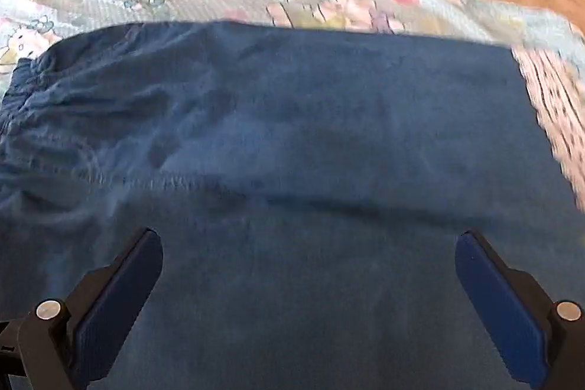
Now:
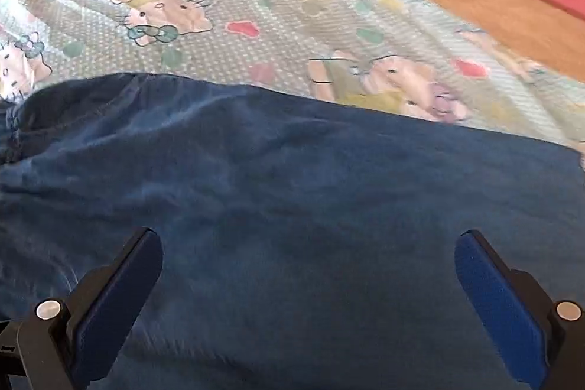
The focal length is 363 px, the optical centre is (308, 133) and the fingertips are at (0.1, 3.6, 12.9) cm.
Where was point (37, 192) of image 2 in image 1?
[62, 102]
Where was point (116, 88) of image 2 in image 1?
[121, 33]
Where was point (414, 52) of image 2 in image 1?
out of view
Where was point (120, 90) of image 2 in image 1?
[124, 34]
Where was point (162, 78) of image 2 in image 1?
[156, 23]
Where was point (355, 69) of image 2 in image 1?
[307, 6]
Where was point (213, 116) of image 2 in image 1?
[198, 37]
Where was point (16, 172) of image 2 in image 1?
[43, 96]
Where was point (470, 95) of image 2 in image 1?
[404, 15]
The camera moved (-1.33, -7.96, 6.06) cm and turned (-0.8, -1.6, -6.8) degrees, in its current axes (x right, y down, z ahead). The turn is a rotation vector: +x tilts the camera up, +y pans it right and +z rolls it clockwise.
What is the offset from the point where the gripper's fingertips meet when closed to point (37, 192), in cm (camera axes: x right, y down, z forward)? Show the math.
In image 1: (62, 102)
Lens distortion: too large to triangulate
Depth by eye ≈ 16.6 cm
Right of the camera ≈ -15.8 cm
Down from the camera ≈ 3.4 cm
From the fingertips = (right, down, depth) - fingertips = (-15.8, 3.4, 16.6) - (0.1, 3.6, 12.9) = (-15.9, -0.2, 3.7) cm
Would closing now pinch that exact spot? no
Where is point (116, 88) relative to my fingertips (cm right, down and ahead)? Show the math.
In image 1: (121, 33)
Lens distortion: too large to triangulate
Depth by eye ≈ 22.5 cm
Right of the camera ≈ -13.3 cm
Down from the camera ≈ -3.1 cm
From the fingertips = (right, down, depth) - fingertips = (-13.3, -3.1, 22.5) - (0.1, 3.6, 12.9) = (-13.4, -6.7, 9.6) cm
Would closing now pinch that exact spot? no
